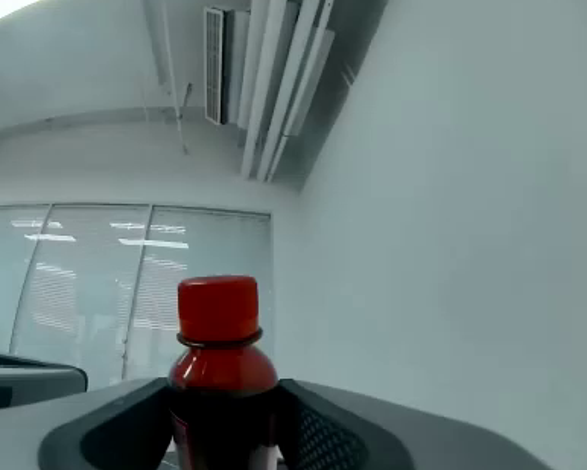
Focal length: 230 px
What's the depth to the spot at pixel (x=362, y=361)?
The depth is 104.9cm.
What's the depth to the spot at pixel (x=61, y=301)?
The depth is 116.4cm.
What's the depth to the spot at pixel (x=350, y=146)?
The depth is 144.9cm.
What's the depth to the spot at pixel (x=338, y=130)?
The depth is 161.3cm.
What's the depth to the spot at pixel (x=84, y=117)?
The depth is 192.3cm.
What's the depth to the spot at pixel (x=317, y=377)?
The depth is 141.1cm.
